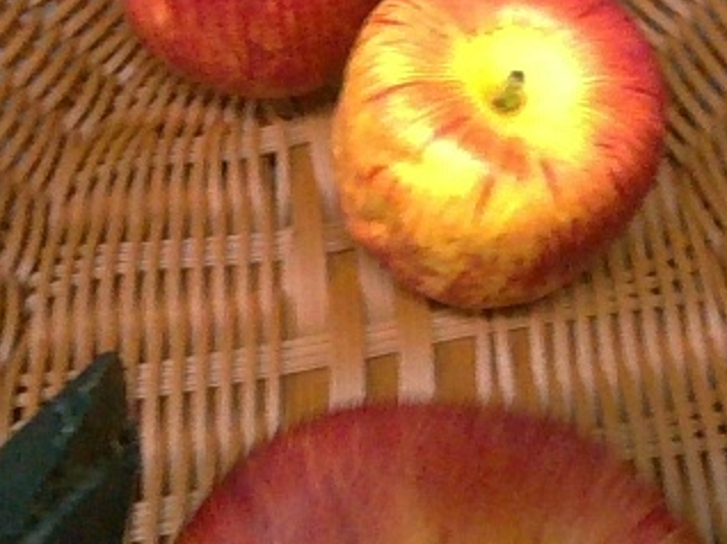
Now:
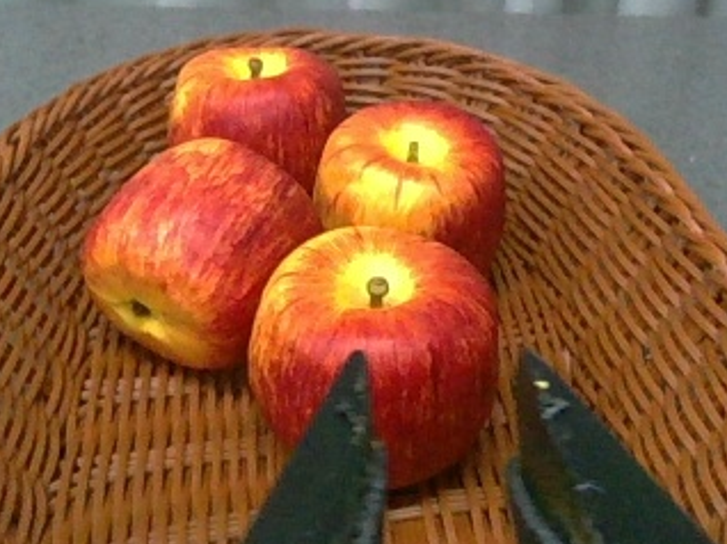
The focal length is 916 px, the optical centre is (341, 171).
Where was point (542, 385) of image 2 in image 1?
on the gripper
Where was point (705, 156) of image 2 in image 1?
out of view
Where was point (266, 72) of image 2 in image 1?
out of view
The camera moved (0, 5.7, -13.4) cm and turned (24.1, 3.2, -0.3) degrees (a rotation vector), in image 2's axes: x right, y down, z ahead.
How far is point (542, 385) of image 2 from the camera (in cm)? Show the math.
In image 1: it moves with the camera, so can't triangulate
Depth ≈ 8.8 cm
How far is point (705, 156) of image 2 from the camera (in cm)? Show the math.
In image 1: out of view, so can't triangulate
Depth ≈ 45.8 cm
